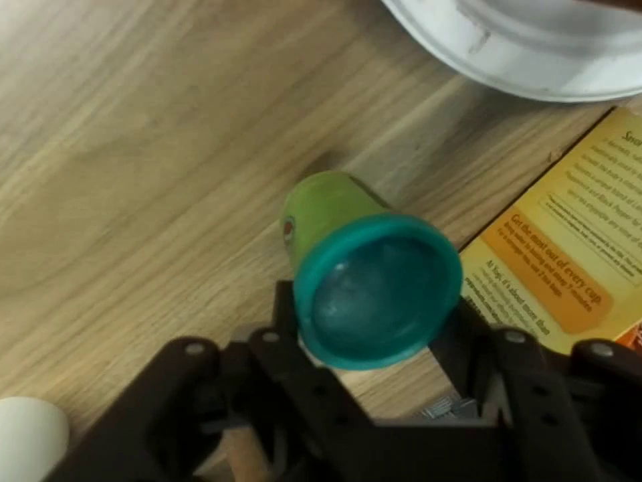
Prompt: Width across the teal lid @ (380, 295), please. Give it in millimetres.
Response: About 49 millimetres across.

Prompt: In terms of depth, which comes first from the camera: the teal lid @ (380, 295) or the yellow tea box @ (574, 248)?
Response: That's the teal lid.

